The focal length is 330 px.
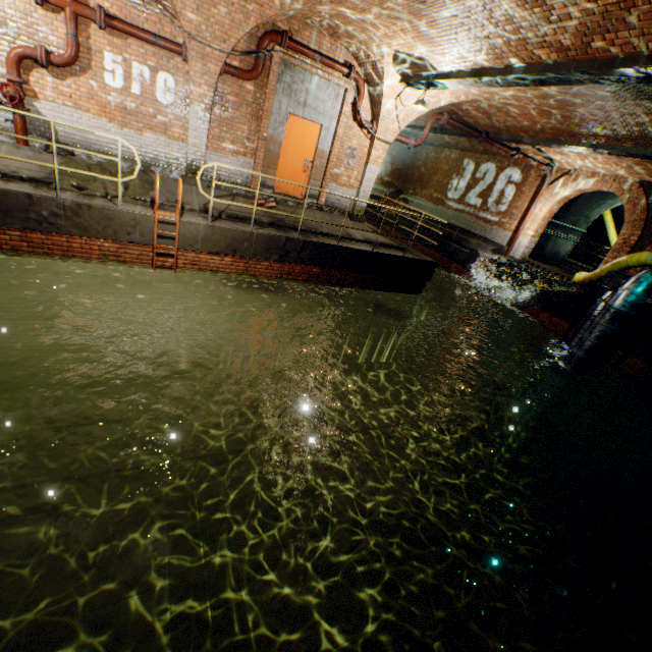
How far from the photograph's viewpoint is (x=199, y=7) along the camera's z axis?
673 centimetres

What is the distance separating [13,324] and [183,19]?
743 cm

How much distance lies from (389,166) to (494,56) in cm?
1698

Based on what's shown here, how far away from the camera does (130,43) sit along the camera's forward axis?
7117 mm

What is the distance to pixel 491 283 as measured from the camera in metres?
14.7

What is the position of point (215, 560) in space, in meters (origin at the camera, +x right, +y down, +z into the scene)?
(-2.14, 4.55, 6.31)

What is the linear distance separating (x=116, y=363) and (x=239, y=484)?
4.43m

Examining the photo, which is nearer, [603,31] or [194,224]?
[603,31]

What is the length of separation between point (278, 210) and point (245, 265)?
246cm

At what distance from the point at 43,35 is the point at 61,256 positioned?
14.5 feet

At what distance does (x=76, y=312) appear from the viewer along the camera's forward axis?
742 cm

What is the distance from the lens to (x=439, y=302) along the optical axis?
55.9 feet

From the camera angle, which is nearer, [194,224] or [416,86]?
[194,224]

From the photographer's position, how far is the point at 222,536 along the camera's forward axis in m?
6.72

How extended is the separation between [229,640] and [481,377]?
42.4 feet

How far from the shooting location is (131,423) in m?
8.09

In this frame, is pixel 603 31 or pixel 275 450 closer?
pixel 603 31

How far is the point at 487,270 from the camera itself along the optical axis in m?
14.6

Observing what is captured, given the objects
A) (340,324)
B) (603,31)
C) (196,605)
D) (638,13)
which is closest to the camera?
(638,13)

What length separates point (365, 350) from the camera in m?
12.2

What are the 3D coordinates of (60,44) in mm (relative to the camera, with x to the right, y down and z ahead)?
(-5466, -5802, 6715)

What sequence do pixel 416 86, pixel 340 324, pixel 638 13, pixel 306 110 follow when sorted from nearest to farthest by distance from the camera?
pixel 638 13
pixel 416 86
pixel 306 110
pixel 340 324

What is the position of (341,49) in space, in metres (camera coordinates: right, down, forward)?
(0.43, -7.46, 8.79)
